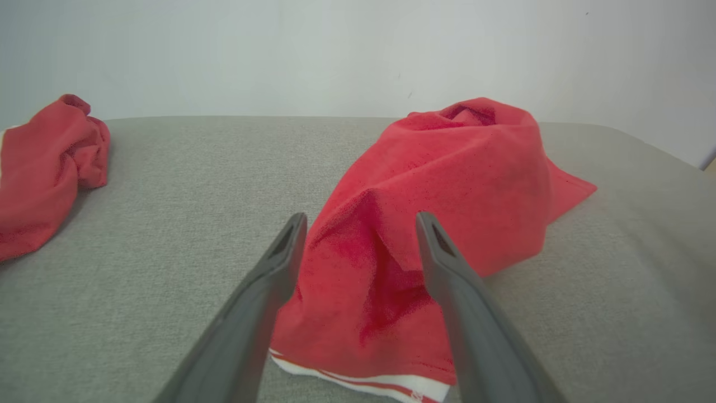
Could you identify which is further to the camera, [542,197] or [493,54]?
[493,54]

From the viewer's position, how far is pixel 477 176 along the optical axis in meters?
0.146

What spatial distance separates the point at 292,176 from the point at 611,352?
0.292m

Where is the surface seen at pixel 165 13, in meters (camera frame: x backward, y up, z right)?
(-0.458, 0.359, -0.345)

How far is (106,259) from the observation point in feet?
0.605

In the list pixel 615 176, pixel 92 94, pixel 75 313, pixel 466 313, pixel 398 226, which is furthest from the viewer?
pixel 92 94

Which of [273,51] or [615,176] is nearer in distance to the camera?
[615,176]

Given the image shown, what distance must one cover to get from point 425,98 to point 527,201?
544 mm

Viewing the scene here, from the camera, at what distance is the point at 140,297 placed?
16.7cm

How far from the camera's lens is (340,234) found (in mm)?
136

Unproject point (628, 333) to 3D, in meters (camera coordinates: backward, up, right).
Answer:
(-0.183, -0.087, 0.195)

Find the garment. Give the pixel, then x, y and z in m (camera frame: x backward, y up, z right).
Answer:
(447,179), at (-0.141, 0.018, 0.047)

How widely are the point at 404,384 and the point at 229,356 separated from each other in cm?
11.4

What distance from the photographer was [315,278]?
130 mm

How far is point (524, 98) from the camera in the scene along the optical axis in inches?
26.52

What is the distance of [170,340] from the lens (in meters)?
0.152

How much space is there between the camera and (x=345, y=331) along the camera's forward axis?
130mm

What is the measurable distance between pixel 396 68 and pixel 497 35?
0.775ft
